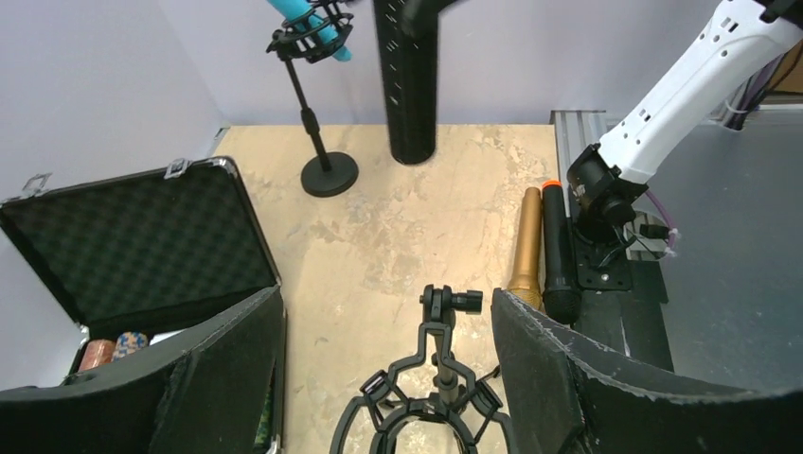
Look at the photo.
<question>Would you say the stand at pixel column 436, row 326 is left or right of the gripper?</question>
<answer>Going by the photo, right.</answer>
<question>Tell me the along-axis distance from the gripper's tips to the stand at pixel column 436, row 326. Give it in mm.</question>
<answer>Something like 32 mm.</answer>
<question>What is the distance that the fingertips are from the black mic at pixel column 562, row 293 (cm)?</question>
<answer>The black mic at pixel column 562, row 293 is 42.5 cm away.</answer>
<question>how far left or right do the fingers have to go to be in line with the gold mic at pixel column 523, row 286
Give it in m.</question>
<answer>0.160 m right or so.</answer>
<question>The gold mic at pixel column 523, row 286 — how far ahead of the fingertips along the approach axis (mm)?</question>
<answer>Roughly 219 mm.</answer>
